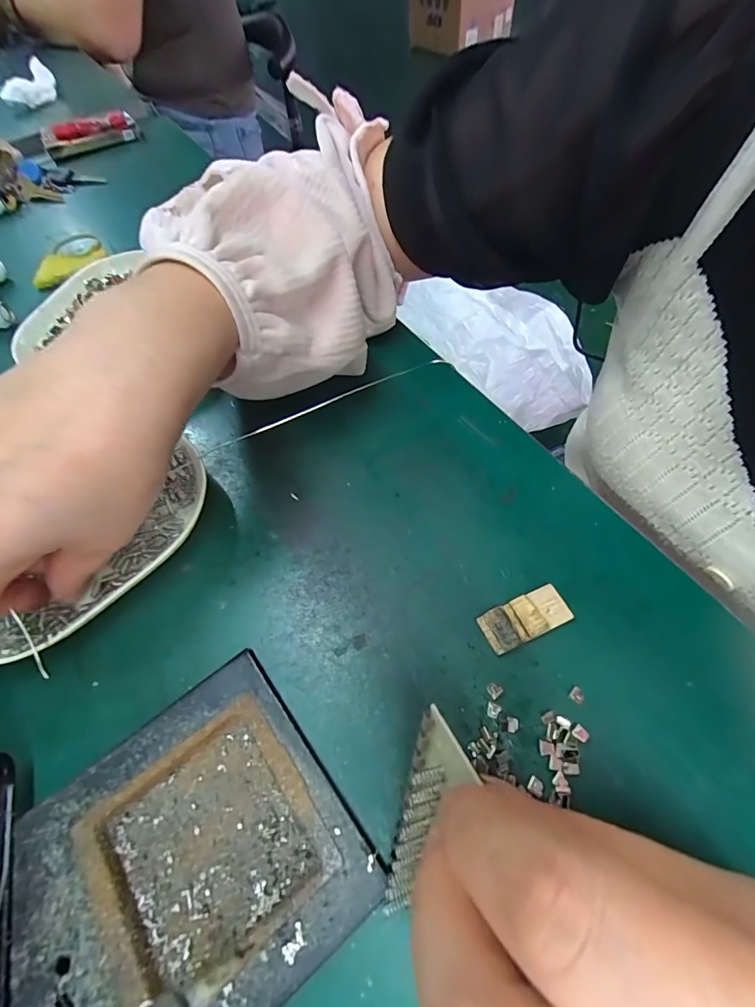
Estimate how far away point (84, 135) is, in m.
0.481
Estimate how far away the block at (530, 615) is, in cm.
19.5
